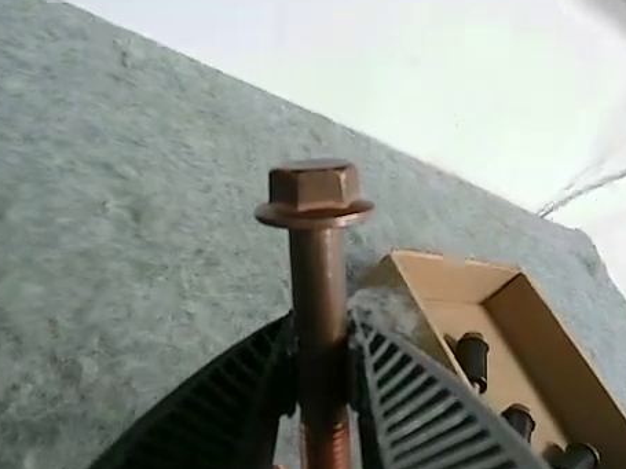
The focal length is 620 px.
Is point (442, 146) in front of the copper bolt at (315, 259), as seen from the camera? No
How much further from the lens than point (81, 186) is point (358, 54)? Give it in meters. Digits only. 0.20
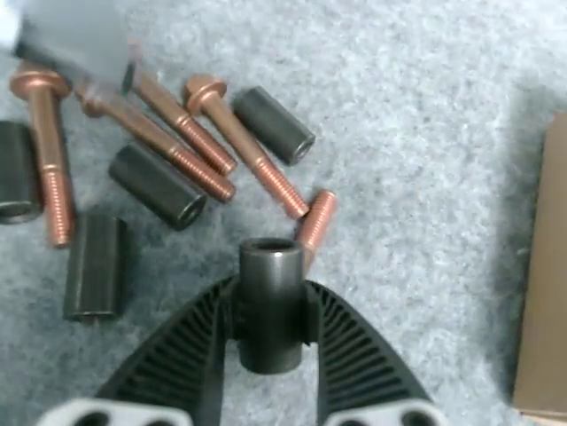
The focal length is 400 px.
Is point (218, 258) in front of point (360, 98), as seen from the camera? Yes
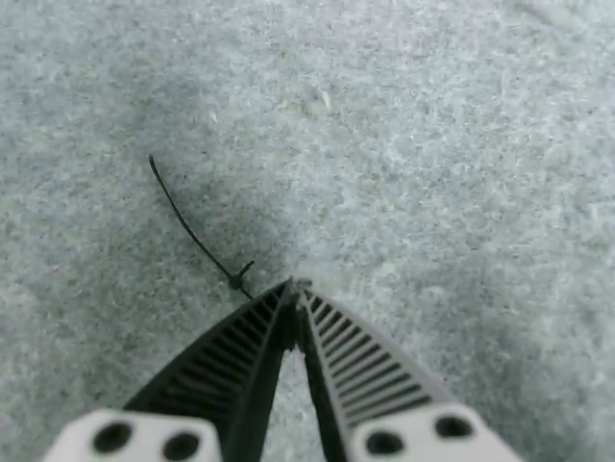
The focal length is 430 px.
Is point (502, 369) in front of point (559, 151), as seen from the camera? Yes
